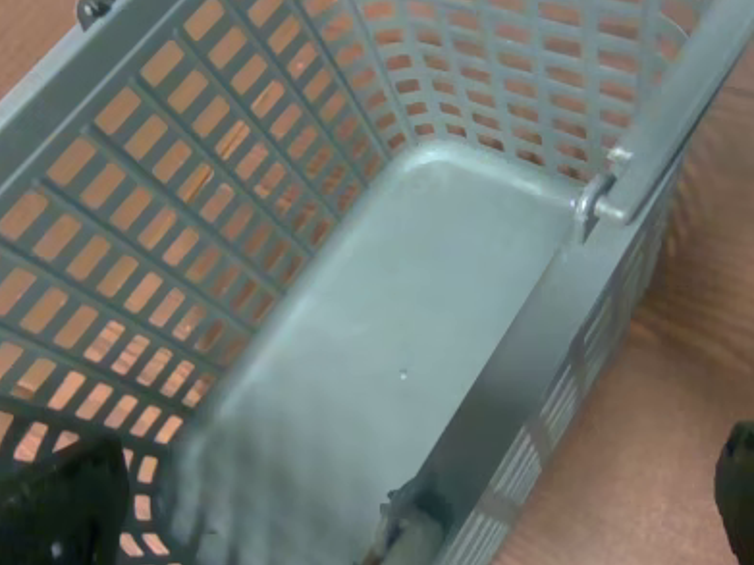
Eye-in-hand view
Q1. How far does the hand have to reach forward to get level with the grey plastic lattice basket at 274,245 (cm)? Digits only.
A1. 33.3

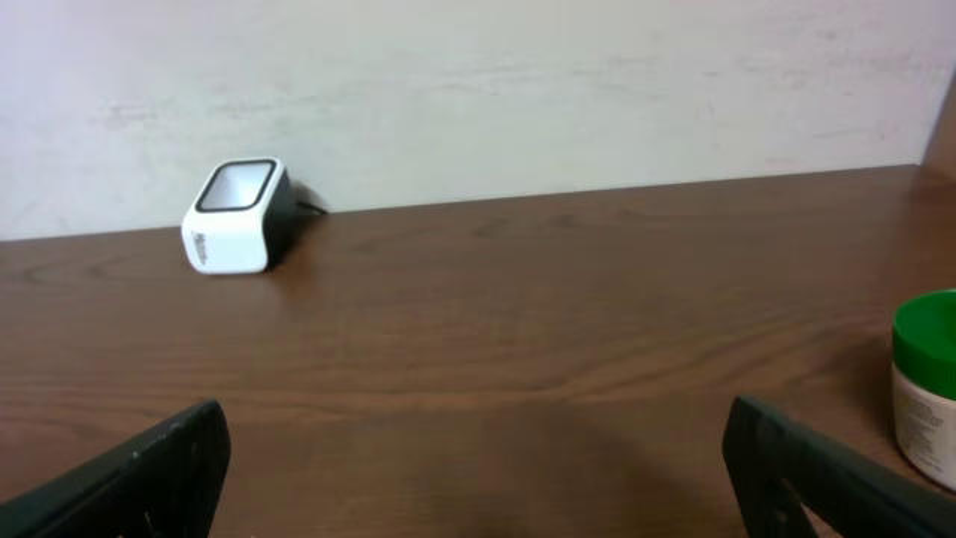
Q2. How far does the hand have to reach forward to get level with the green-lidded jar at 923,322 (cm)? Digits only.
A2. 13.8

